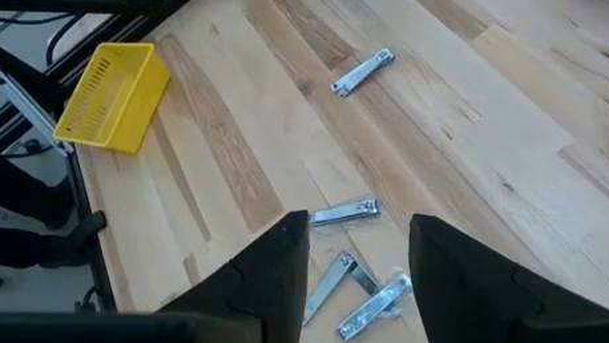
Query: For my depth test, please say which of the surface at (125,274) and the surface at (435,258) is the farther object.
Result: The surface at (125,274)
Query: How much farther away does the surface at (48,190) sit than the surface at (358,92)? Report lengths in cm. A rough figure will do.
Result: 116 cm
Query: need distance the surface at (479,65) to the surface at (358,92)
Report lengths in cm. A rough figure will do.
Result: 13 cm
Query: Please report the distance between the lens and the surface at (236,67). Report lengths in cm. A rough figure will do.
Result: 58 cm
